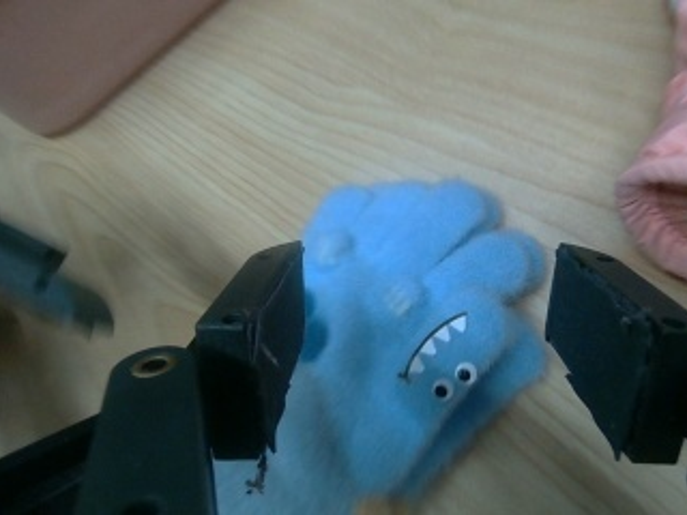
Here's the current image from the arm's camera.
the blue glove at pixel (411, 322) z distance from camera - 14 cm
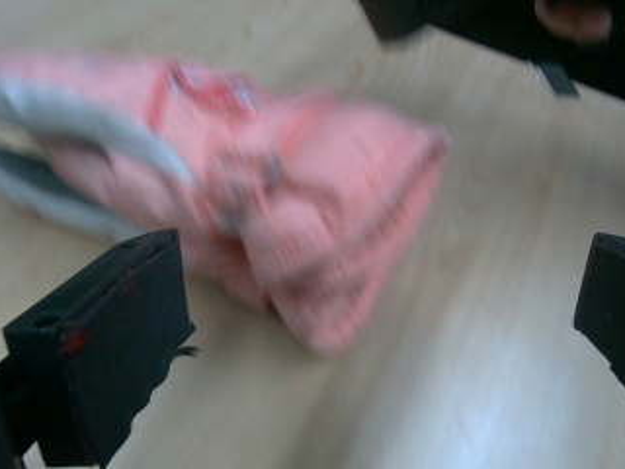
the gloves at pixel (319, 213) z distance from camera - 15 cm
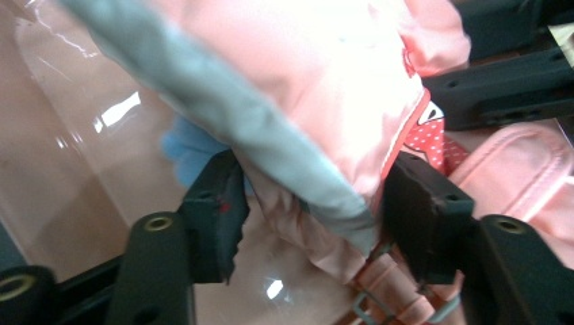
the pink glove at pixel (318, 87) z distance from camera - 9 cm
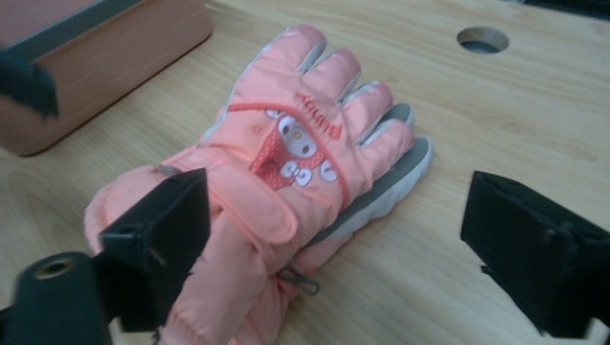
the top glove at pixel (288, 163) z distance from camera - 17 cm
